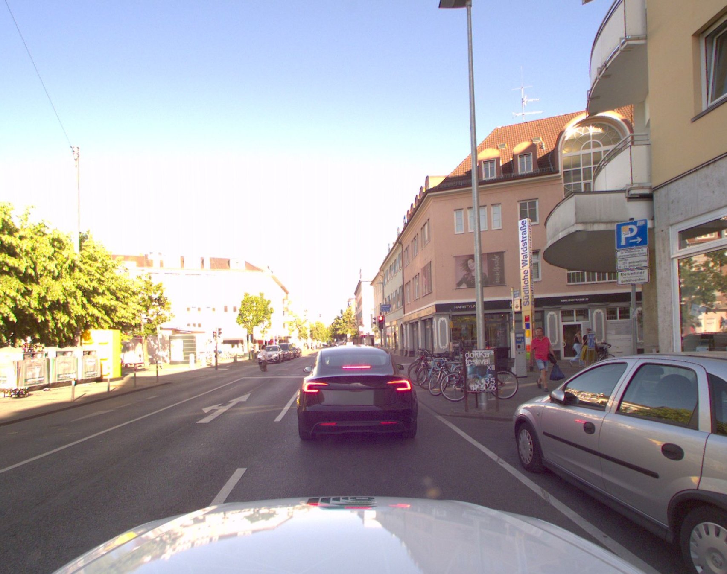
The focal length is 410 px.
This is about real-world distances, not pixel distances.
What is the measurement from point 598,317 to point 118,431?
1001 inches

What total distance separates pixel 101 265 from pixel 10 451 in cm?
1580

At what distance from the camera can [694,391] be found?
2.69 metres

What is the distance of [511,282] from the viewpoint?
26665 millimetres

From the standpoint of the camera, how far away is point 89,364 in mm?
16837

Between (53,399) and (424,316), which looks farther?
(424,316)

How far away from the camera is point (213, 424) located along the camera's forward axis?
7407 mm

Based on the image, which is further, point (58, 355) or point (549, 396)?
point (58, 355)

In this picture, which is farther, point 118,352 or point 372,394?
point 118,352

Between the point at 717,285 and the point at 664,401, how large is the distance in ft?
24.7

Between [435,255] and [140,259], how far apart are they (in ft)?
228

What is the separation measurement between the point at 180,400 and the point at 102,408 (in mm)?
2073

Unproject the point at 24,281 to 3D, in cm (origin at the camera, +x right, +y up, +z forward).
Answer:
(-1301, 23, 1509)

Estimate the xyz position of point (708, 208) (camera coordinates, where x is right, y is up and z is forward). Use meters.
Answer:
(6.06, 1.30, 8.02)

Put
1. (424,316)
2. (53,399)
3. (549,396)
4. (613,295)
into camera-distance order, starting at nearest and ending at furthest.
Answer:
(549,396) → (53,399) → (613,295) → (424,316)

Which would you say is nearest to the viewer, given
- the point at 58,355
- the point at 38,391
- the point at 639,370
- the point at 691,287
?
the point at 639,370

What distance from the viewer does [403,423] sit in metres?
5.66

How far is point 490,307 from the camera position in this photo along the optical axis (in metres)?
26.8

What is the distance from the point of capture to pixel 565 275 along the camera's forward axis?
25.8 meters

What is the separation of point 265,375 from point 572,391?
56.6 ft

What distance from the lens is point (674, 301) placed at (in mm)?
8669

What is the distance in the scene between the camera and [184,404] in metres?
10.5

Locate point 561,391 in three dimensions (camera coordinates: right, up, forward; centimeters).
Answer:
(193, -103, 412)
